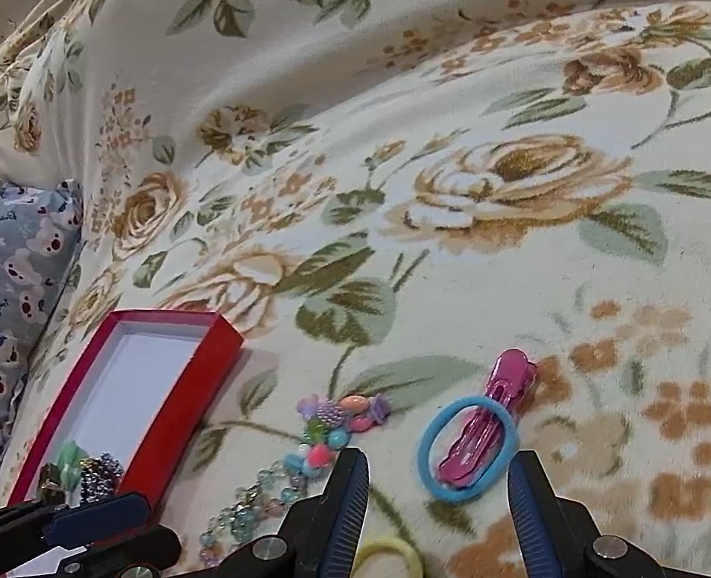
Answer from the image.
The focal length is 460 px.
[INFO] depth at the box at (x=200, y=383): 27.1 centimeters
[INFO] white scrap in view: false
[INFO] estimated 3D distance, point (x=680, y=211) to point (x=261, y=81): 48.0 centimeters
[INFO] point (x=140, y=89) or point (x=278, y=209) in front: point (x=278, y=209)
